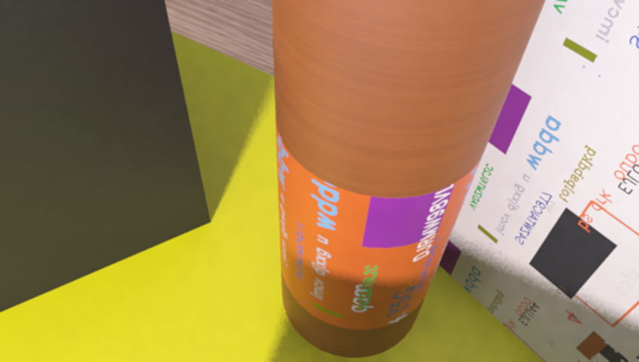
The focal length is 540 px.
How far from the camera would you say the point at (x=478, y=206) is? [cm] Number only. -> 29.8
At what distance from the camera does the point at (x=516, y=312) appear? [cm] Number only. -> 31.7
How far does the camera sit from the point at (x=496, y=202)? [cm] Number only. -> 28.4
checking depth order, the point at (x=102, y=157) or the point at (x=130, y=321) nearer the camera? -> point at (x=102, y=157)
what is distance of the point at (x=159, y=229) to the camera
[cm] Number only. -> 35.1
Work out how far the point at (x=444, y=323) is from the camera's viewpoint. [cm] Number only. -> 33.4
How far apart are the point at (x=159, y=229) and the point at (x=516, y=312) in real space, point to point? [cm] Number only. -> 22.6
